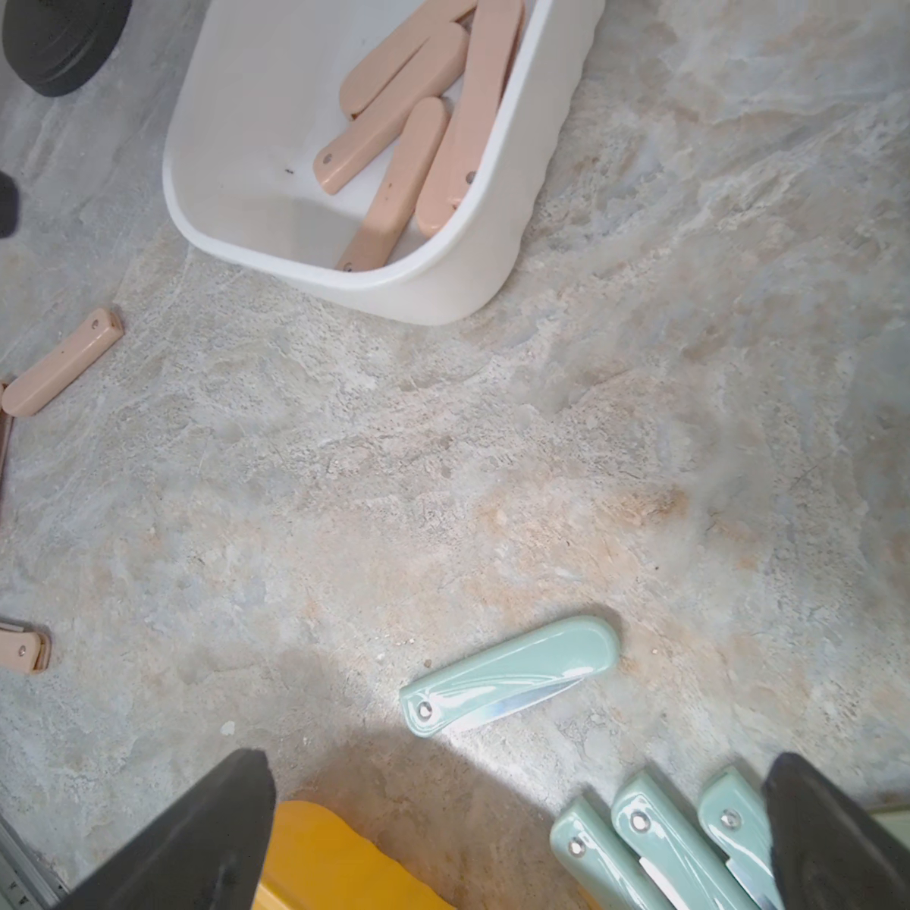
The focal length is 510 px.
Quick check: fingertips to the single teal knife, along the approach axis, how far, in inches? Answer in a sentence.
The forward offset of the single teal knife from the gripper's fingertips along the tool axis is 4 inches.
aim check on the single teal knife, tolerance 2 inches
(yes/no)
No.
